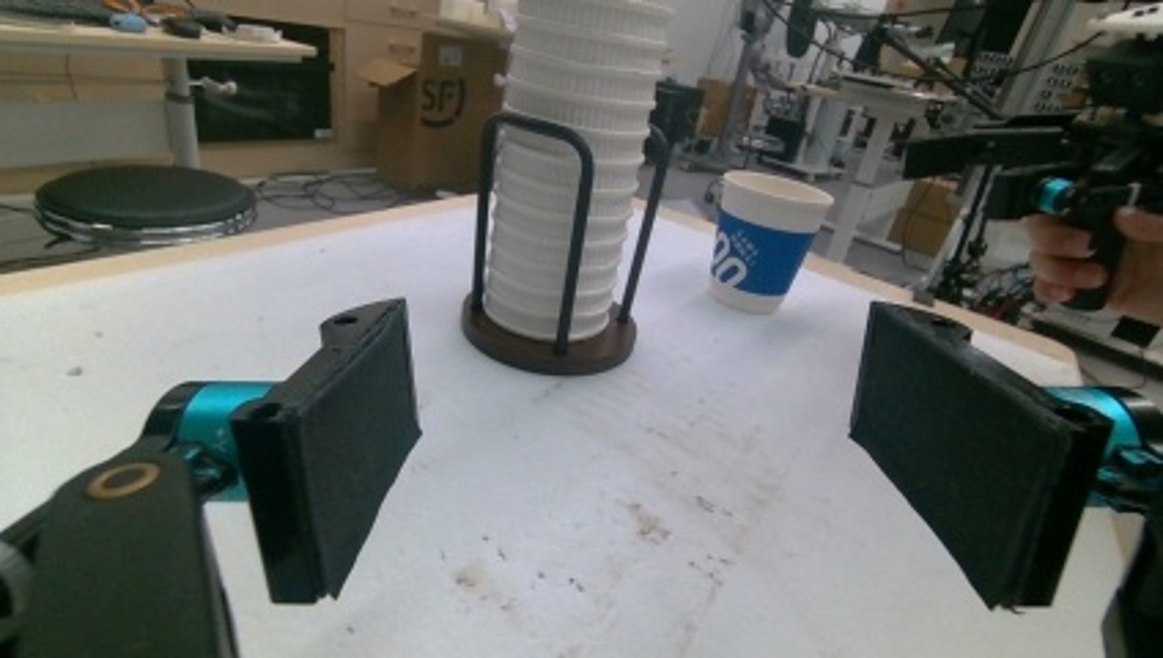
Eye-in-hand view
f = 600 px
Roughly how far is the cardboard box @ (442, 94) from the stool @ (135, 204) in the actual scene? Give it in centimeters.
166.9 cm.
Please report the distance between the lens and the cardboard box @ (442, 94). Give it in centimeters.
245.8 cm.
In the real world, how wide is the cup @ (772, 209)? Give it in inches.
2.5 in.
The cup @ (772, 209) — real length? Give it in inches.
4.3 in.
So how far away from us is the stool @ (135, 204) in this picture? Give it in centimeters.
98.3 cm.
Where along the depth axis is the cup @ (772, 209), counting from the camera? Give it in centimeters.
40.9 cm.
